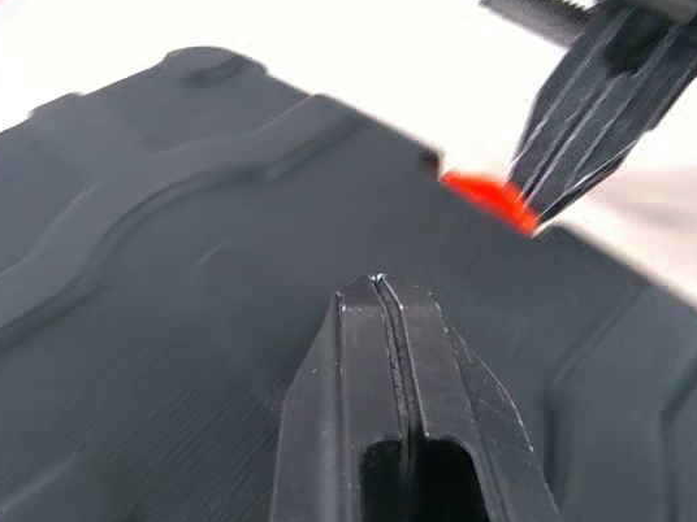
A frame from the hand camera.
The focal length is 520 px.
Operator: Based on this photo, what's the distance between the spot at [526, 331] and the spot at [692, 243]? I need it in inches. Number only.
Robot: 4.6
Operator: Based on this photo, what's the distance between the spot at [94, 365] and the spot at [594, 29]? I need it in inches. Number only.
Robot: 6.0
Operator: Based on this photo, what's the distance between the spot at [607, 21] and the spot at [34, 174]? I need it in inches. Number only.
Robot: 6.5
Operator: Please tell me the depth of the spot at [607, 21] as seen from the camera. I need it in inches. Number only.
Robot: 5.5
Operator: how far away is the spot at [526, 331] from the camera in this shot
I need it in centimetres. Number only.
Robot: 11.1
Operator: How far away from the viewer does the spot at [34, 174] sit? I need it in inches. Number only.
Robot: 5.7
